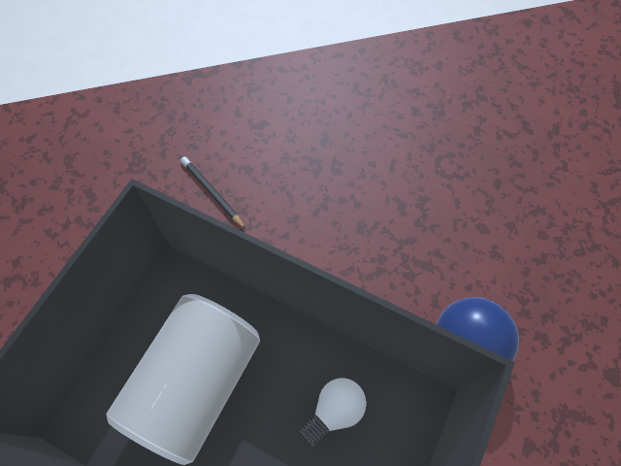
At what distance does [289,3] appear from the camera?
186.2 centimetres

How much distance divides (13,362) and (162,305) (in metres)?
0.14

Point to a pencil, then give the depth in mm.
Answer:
[212, 190], 508 mm

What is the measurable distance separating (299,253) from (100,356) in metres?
0.20

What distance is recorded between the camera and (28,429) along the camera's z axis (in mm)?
393

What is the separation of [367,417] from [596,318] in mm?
230

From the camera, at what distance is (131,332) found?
0.45 m

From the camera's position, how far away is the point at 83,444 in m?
0.41

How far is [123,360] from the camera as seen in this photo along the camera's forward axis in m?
0.44

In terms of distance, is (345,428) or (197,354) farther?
(345,428)

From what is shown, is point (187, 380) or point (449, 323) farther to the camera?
point (449, 323)

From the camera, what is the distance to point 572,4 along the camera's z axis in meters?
0.63

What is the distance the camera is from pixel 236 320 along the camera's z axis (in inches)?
15.23

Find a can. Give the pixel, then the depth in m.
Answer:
(184,379), 0.364 m

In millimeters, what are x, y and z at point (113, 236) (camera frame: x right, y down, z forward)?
(-150, 3, 385)

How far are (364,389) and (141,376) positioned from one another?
18.3cm

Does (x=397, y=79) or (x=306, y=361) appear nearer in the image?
(x=306, y=361)

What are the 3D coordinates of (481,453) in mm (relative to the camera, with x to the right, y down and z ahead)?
(103, 132, 304)

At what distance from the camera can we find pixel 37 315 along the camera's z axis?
1.120 ft
